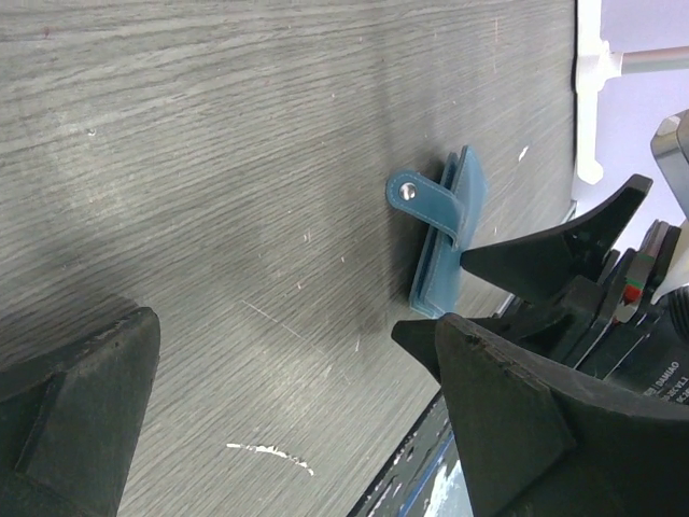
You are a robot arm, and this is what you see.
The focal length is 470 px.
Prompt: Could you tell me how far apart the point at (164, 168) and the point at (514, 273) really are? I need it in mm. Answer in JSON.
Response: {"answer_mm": 249}

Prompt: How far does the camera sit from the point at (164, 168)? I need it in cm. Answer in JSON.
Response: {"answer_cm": 14.1}

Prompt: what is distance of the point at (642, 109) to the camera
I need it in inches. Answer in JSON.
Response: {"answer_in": 26.2}

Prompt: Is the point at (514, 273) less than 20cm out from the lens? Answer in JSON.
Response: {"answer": false}

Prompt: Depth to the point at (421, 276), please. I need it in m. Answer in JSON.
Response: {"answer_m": 0.303}

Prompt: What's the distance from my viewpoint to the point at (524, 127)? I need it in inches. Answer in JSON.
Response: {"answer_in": 18.2}

